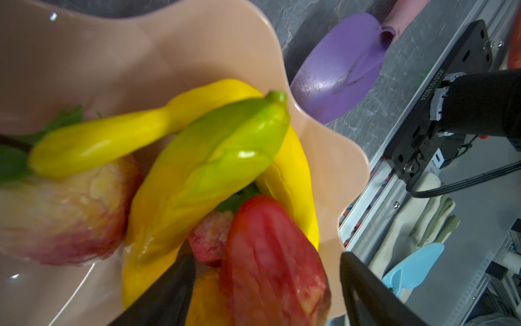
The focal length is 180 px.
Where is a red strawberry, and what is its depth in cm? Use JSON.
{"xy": [271, 225], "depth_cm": 8.5}
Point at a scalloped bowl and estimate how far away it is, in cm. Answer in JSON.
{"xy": [141, 57], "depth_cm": 7.6}
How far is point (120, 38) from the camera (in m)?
0.070
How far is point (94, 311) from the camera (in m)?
0.126
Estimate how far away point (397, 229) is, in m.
0.248
